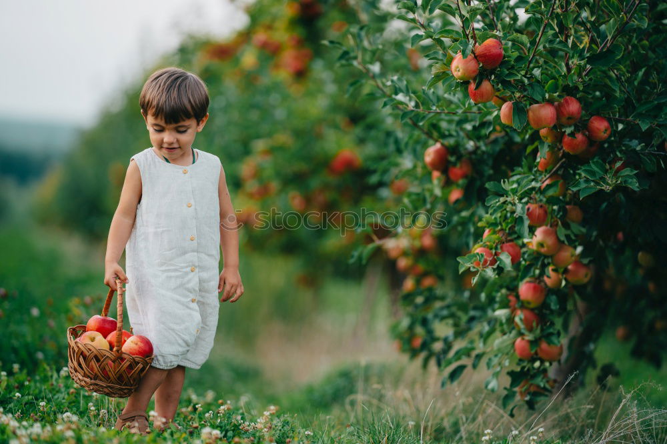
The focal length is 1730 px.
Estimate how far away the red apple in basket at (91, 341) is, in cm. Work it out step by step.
Edges: (78, 338), (109, 349)
True size ≈ 8.7 cm
Size in pixels = sqrt((109 - 78)^2 + (349 - 338)^2) = 33 px
Distance from the camera = focal length * true size / size in pixels = 1730 * 8.7 / 33 = 456.1 cm
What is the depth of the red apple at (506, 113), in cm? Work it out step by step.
Edges: (507, 101), (507, 125)
True size ≈ 6.3 cm
Size in pixels = 125 - 101 = 24 px
Distance from the camera = focal length * true size / size in pixels = 1730 * 6.3 / 24 = 454.1 cm
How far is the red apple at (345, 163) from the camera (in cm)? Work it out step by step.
Edges: (329, 164), (361, 164)
True size ≈ 12.8 cm
Size in pixels = 361 - 329 = 32 px
Distance from the camera = focal length * true size / size in pixels = 1730 * 12.8 / 32 = 692.0 cm
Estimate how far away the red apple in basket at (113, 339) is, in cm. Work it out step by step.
Edges: (108, 343), (131, 333)
True size ≈ 6.8 cm
Size in pixels = sqrt((131 - 108)^2 + (343 - 333)^2) = 25 px
Distance from the camera = focal length * true size / size in pixels = 1730 * 6.8 / 25 = 470.6 cm
